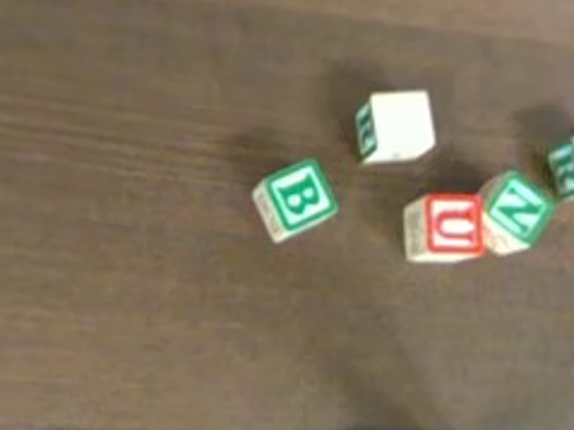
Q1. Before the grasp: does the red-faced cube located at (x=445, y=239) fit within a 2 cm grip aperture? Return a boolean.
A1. false

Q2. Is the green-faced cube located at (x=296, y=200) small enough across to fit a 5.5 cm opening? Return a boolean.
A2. true

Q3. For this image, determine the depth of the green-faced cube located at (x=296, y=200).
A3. approximately 38.7 cm

